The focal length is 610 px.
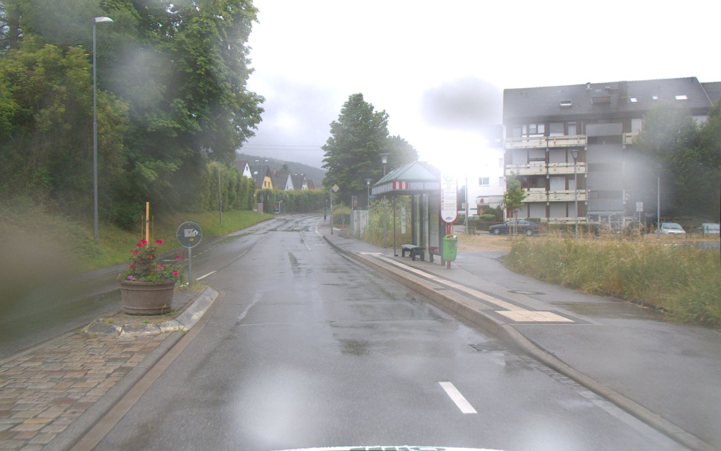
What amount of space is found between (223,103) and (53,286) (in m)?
18.2

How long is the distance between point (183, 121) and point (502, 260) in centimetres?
1744

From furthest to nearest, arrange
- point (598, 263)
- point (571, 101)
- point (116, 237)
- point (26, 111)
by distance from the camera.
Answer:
point (571, 101)
point (116, 237)
point (26, 111)
point (598, 263)

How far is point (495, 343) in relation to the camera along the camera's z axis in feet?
25.9

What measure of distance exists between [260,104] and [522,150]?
36157mm

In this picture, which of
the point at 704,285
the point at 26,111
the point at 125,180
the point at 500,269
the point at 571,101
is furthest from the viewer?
the point at 571,101

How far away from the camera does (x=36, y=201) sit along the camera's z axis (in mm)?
21525

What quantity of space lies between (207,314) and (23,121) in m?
17.6

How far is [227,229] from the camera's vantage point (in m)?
52.1

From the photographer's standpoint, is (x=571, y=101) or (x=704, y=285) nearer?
(x=704, y=285)

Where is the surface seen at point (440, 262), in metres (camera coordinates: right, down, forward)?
(2.43, 1.28, 19.83)

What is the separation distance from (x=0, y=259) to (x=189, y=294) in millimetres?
8597

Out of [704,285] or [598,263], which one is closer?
[704,285]

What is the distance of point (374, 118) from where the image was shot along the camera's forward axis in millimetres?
68497

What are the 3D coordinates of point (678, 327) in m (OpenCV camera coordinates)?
(4.34, 1.40, 8.45)

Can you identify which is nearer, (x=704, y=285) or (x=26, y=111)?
(x=704, y=285)

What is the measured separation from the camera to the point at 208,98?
104 ft

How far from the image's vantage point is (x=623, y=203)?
206 feet

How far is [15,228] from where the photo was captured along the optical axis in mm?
18529

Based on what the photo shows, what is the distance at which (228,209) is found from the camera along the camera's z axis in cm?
7149

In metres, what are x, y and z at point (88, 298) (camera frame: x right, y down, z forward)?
(-5.60, 1.48, 12.22)

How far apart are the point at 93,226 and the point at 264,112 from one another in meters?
14.5

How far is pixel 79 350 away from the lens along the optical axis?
698 centimetres
